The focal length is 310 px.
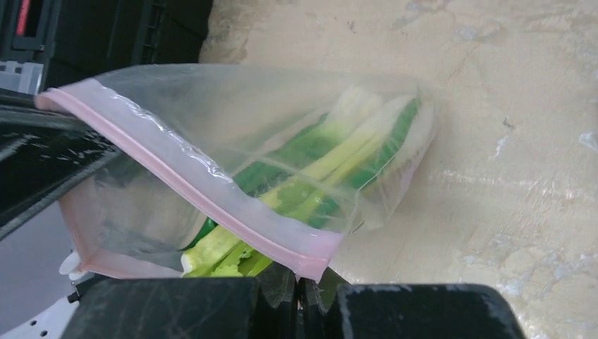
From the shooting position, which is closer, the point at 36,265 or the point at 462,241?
the point at 462,241

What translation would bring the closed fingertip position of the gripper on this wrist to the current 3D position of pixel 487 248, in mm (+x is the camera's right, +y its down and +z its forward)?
(198, 44, 178)

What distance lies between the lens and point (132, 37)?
39.8cm

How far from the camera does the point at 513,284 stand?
31.2cm

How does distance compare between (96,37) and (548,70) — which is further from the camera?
(96,37)

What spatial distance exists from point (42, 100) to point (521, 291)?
403mm

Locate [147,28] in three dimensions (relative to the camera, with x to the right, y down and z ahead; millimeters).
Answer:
(-210, -193, 405)

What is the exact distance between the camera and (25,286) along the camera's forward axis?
1.832 feet

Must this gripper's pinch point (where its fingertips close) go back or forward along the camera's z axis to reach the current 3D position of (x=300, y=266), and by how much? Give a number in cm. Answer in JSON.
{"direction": "back", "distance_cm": 4.3}

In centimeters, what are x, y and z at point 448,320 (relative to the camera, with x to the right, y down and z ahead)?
(1.5, 1.5, 3.1)

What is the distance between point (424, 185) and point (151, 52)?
39.4cm

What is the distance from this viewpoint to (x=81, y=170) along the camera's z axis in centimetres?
12.8

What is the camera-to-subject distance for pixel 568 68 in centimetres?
30.7

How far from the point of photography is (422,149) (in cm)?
33.6

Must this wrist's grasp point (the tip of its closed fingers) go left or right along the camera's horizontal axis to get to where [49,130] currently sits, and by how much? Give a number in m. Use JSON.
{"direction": "left", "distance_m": 0.095}

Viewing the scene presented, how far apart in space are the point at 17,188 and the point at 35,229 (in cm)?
59.0

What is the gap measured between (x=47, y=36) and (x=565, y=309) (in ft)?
2.009

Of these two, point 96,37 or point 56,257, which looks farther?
point 56,257

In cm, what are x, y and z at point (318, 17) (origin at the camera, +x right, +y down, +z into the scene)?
(2.0, -22.1, 43.2)

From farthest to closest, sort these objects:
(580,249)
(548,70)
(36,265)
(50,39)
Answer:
(36,265), (50,39), (548,70), (580,249)

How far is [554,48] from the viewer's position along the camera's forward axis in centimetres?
31.3

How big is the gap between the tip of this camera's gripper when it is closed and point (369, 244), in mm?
251

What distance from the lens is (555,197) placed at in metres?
0.303

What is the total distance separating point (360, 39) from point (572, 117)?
0.249 meters

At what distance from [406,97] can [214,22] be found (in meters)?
0.356

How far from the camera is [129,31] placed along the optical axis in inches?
15.44

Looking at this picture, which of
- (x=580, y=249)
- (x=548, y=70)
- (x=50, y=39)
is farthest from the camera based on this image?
(x=50, y=39)
